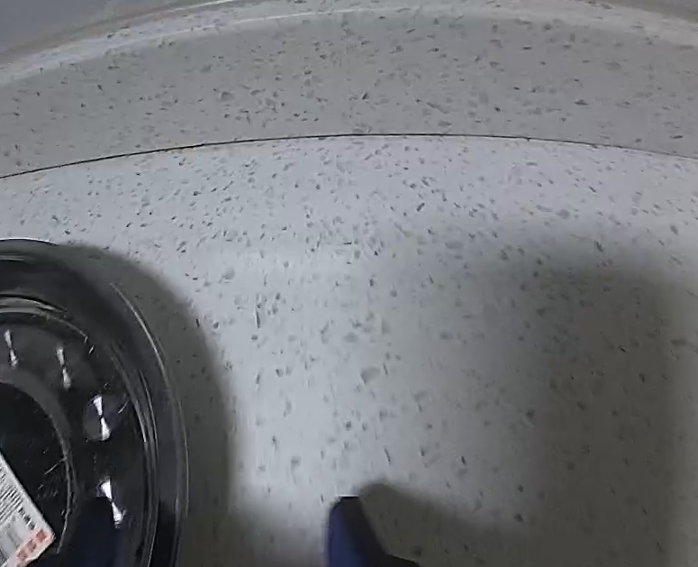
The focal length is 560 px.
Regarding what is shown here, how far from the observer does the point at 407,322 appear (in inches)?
6.08

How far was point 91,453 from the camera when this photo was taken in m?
0.136

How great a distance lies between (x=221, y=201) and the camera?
0.182 metres

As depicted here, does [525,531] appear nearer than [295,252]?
Yes

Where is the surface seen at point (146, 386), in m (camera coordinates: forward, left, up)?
(0.136, 0.053, -0.026)

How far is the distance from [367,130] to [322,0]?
0.050 m

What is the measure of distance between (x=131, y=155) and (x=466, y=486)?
166 millimetres

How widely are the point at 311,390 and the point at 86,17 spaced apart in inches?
6.01

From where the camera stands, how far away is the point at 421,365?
0.148m

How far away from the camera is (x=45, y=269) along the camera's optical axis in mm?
152

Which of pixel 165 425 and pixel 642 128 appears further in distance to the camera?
pixel 642 128

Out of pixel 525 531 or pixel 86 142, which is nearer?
pixel 525 531

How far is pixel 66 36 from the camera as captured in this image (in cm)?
17.3

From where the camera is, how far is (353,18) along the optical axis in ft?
0.543

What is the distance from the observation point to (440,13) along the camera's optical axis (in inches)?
6.38

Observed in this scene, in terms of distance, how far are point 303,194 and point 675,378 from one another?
0.421ft

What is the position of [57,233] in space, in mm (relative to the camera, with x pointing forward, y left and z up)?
(184, 106, 21)

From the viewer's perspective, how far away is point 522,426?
137mm

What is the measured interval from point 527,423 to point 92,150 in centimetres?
18.5

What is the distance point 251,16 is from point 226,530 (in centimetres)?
15.8

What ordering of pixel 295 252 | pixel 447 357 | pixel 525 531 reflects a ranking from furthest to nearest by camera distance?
pixel 295 252 > pixel 447 357 > pixel 525 531

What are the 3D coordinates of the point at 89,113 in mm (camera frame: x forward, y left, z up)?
(194, 97, 71)

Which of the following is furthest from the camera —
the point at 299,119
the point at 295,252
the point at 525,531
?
the point at 299,119
